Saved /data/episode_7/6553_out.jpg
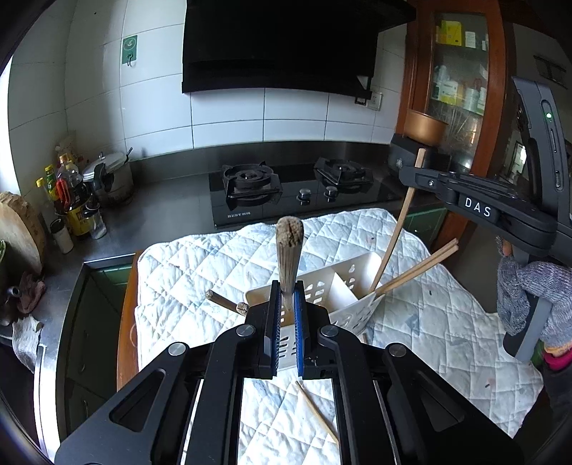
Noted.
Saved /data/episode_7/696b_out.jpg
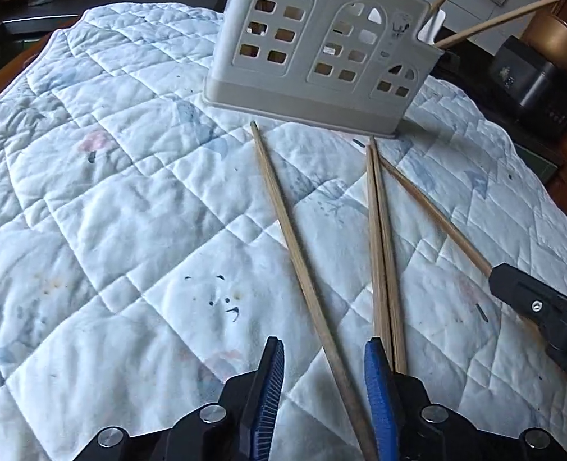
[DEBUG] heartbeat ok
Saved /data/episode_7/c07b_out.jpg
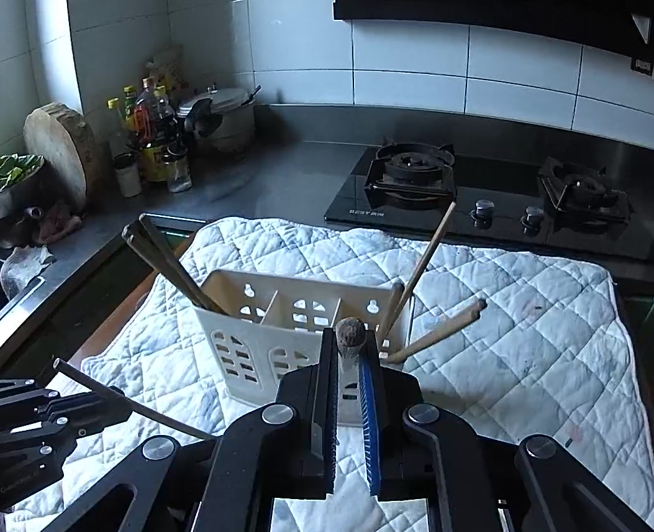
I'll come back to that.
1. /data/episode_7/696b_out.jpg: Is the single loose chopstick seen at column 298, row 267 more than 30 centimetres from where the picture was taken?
No
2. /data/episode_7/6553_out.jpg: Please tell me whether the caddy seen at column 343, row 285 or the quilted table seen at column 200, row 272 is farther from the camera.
quilted table
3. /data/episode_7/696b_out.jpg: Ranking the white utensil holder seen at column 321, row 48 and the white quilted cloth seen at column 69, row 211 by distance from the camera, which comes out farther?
white utensil holder
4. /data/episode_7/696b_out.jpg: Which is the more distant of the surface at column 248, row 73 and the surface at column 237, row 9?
surface at column 248, row 73
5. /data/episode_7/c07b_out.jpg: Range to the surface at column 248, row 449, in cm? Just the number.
7.1
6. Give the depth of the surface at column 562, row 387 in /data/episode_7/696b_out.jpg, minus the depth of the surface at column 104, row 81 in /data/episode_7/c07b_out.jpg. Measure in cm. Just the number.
-71.4
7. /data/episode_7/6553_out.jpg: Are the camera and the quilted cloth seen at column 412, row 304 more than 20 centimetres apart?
Yes
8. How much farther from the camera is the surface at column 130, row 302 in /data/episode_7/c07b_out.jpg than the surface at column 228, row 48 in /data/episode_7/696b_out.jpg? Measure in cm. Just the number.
32.7
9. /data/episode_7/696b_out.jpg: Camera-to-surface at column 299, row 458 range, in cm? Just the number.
11.4
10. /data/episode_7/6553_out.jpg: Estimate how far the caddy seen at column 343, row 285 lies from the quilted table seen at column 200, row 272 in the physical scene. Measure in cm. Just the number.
30.8
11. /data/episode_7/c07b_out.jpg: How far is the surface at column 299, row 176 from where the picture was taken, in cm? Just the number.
93.9
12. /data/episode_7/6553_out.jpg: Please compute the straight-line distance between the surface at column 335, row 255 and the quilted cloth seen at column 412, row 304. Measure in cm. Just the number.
21.3
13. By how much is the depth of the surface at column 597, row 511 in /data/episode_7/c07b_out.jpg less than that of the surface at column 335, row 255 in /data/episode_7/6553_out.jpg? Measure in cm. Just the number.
46.5
